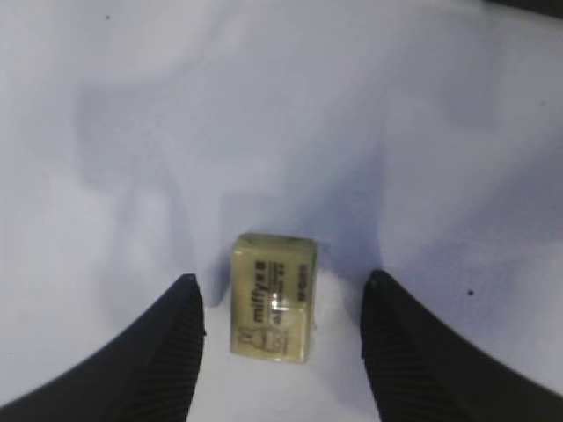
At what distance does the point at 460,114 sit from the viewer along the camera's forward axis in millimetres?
104

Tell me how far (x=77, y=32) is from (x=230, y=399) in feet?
0.382

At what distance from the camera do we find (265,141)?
11.4 cm

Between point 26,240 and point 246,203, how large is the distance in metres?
0.073

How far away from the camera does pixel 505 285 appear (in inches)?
4.45

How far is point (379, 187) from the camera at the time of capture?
0.367ft

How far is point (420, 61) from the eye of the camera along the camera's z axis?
102 millimetres

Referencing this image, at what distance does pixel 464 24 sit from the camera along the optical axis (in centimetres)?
9.8

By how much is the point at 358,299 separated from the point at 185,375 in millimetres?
50

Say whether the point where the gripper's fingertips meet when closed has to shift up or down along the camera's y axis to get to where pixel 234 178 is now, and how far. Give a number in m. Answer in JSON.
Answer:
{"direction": "up", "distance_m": 0.030}

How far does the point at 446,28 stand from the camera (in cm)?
9.9

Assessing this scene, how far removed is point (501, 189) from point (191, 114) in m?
0.081

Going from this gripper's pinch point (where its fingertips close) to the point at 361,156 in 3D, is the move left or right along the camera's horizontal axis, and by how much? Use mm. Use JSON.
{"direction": "right", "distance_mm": 21}

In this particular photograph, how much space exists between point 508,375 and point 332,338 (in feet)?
0.201

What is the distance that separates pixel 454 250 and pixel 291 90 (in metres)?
0.059

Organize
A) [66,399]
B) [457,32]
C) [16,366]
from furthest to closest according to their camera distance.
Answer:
[16,366], [457,32], [66,399]

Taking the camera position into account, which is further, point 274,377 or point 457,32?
point 274,377

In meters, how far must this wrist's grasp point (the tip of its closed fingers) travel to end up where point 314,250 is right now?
0.016

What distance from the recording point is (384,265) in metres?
0.117

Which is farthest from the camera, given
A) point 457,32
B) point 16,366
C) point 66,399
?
point 16,366

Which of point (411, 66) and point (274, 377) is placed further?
point (274, 377)

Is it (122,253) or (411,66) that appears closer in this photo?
(411,66)

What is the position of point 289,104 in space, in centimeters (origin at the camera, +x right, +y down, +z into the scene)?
(0.2, -2.3, 11.0)

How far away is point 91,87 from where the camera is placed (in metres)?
0.118

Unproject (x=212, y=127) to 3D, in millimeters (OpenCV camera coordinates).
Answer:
(-19, -18, 115)

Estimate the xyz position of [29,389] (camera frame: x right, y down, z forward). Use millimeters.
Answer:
(-89, 69, 153)

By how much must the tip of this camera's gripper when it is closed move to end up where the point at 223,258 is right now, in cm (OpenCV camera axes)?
(-1.6, -0.7, 0.4)
